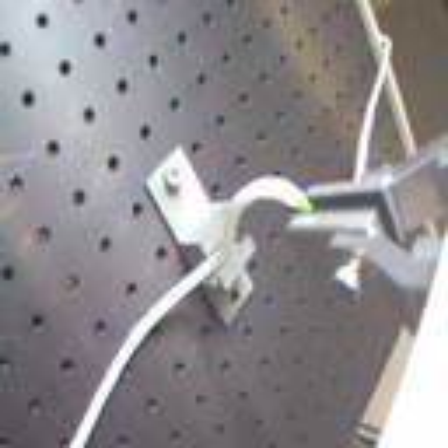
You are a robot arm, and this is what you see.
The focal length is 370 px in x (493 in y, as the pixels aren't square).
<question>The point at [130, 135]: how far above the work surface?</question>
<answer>0 inches.</answer>
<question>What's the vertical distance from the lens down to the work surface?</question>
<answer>8 inches.</answer>
